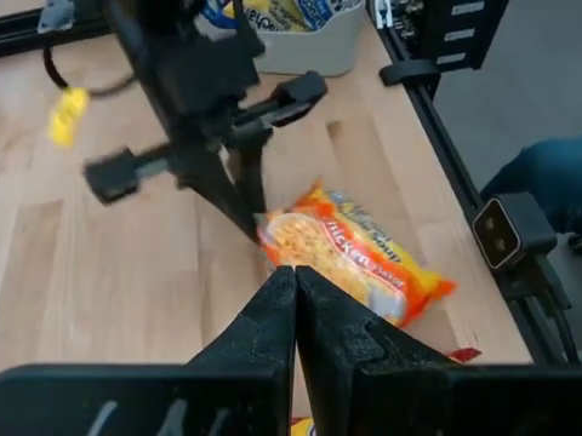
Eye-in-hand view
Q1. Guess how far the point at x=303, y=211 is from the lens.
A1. Roughly 11.9 in.

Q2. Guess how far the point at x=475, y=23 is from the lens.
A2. Roughly 24.1 in.

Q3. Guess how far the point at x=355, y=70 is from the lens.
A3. Roughly 17.7 in.

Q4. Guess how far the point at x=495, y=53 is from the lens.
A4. Roughly 63.7 in.

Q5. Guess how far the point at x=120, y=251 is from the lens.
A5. Roughly 13.7 in.

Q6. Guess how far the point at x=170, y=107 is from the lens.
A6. Roughly 9.9 in.

